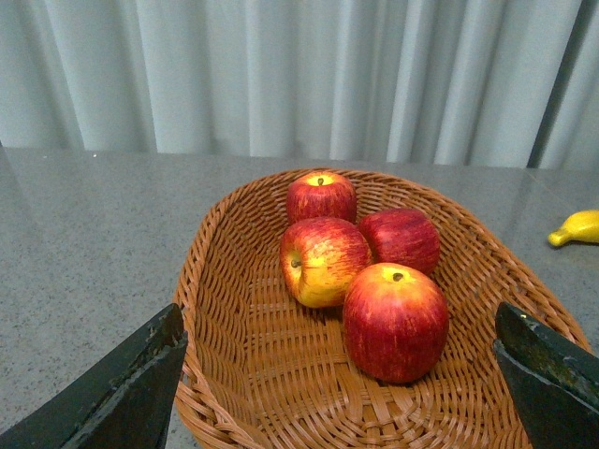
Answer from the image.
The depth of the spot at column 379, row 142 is 66.2 centimeters.
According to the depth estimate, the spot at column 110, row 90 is 62.8 centimeters from the camera.
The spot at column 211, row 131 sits 67.5 centimeters from the camera.
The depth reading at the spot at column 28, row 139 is 66.1 centimeters.
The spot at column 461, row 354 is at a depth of 26.4 centimeters.
